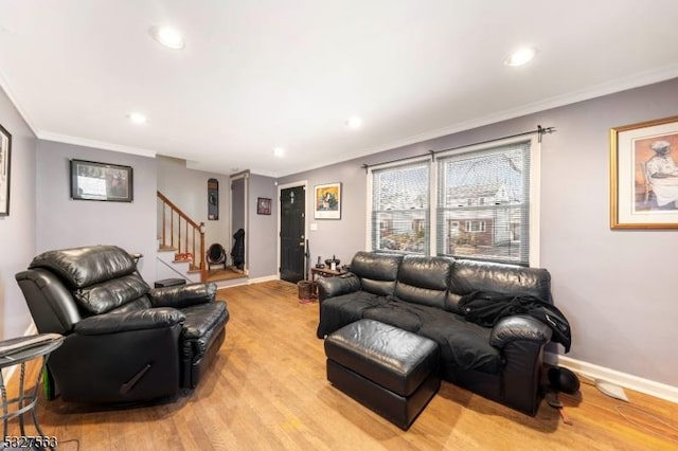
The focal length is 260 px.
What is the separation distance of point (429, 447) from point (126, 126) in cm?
430

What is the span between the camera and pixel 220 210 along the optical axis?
20.5 feet

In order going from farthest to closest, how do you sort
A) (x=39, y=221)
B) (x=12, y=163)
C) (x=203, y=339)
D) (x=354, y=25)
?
(x=39, y=221) → (x=12, y=163) → (x=203, y=339) → (x=354, y=25)

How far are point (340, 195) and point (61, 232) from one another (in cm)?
396

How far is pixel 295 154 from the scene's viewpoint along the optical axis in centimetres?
423

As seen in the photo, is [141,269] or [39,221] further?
[141,269]

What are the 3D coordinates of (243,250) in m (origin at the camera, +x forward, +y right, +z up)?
(5.98, -2.25, -0.58)

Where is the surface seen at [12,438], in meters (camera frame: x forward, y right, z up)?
(1.32, -1.69, -1.10)

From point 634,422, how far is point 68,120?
5.79m

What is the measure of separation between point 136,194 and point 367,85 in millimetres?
3963

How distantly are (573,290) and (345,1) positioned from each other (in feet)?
9.54

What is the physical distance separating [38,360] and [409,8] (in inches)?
164

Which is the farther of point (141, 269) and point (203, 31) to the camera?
point (141, 269)

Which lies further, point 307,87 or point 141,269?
point 141,269

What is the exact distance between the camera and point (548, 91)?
7.43 feet

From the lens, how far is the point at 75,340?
1.63 m

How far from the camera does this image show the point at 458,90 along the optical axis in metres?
2.25

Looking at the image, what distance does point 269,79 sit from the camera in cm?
206

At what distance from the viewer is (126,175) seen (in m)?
3.91

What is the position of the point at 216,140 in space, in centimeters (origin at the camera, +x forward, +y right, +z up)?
(357, -171, 119)

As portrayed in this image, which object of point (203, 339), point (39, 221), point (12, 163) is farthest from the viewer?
point (39, 221)

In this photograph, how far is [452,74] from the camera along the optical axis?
6.58 feet

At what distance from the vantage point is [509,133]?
2.67 m
